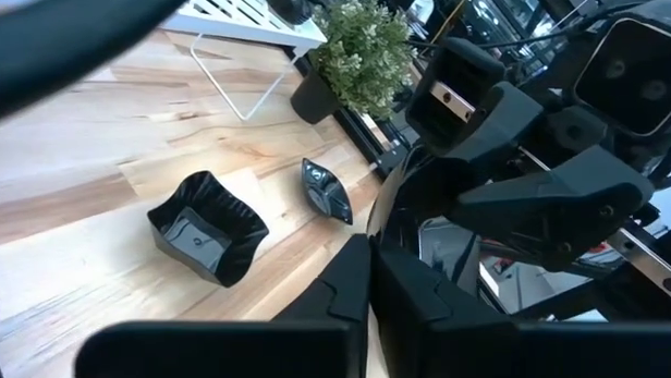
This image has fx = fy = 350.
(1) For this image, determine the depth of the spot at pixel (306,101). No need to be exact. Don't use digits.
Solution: Sixty-one centimetres.
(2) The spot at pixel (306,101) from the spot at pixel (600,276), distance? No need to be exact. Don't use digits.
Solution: Fifty-nine centimetres.
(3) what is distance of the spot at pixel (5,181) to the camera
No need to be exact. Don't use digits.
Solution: Twenty-five centimetres.
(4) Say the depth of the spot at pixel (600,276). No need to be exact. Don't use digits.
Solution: Sixty centimetres.
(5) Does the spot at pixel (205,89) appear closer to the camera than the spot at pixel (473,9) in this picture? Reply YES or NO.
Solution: YES.
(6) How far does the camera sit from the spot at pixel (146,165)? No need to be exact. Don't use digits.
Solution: Thirty-four centimetres.
